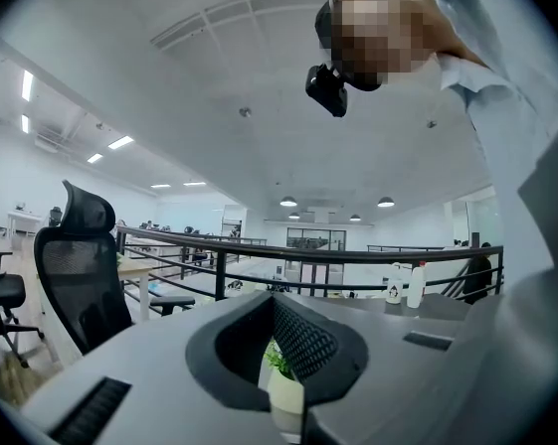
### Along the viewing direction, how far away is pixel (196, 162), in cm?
245.9 cm

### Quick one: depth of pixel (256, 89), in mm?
2108 mm

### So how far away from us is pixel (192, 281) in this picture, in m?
2.668 m

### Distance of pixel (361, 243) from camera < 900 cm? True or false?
true

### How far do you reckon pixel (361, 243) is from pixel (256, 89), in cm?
692.3 cm

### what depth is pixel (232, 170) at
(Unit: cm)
368.4 cm

